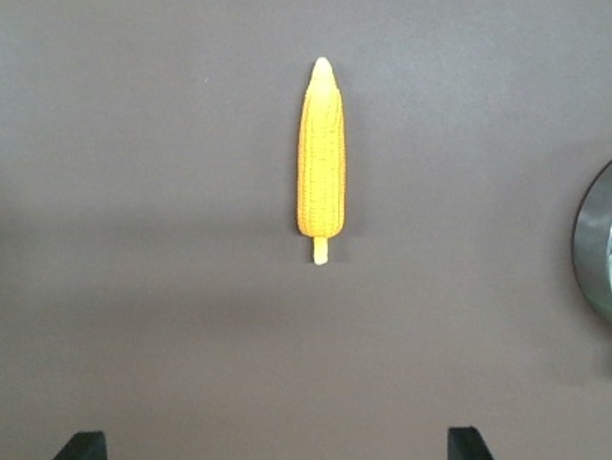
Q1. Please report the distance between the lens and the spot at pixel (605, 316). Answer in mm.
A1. The spot at pixel (605, 316) is at a depth of 606 mm.

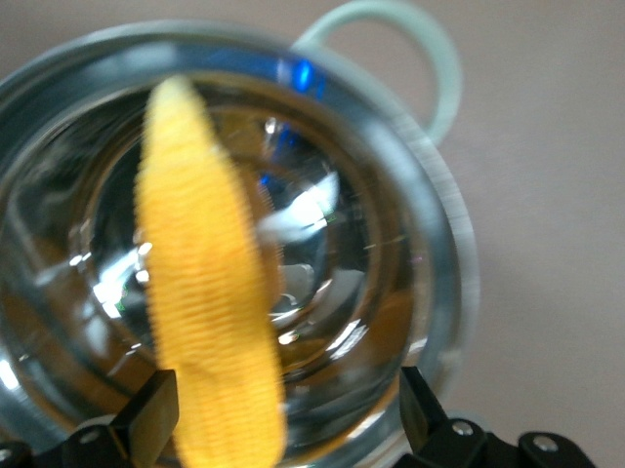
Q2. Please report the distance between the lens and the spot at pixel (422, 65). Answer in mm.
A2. The spot at pixel (422, 65) is at a depth of 268 mm.

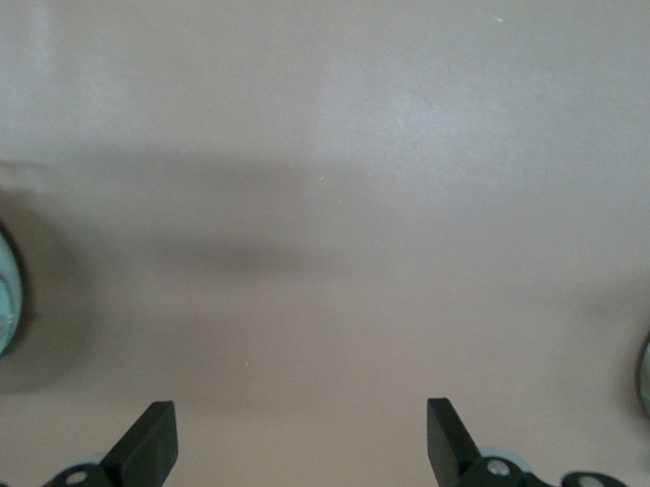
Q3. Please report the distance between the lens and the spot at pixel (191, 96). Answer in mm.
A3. The spot at pixel (191, 96) is at a depth of 448 mm.

